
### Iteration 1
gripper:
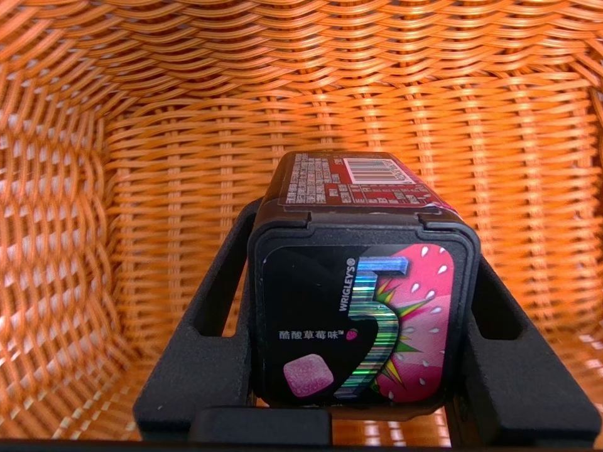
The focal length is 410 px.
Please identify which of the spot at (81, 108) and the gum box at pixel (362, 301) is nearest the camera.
the gum box at pixel (362, 301)

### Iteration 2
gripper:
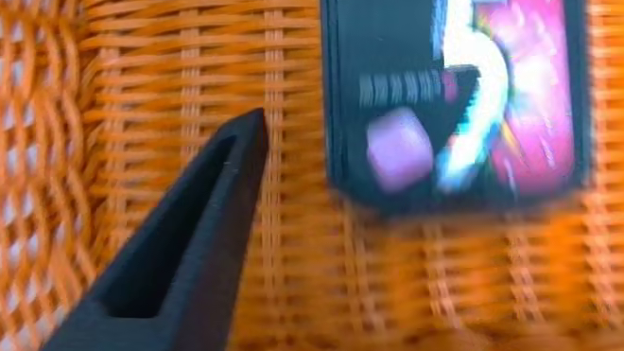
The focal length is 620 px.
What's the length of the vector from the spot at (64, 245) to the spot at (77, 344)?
4.9 inches
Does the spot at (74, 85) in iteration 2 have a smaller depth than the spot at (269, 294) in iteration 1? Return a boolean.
false
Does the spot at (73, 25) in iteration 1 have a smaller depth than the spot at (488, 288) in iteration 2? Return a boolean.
true
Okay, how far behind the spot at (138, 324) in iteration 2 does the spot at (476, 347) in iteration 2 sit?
3.9 inches
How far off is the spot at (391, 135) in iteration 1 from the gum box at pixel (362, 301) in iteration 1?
5.2 inches
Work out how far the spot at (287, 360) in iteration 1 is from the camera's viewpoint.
3.1 inches
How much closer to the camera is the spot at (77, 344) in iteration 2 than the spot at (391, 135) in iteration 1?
4.5 inches
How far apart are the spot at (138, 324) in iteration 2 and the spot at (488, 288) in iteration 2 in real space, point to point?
5.0 inches
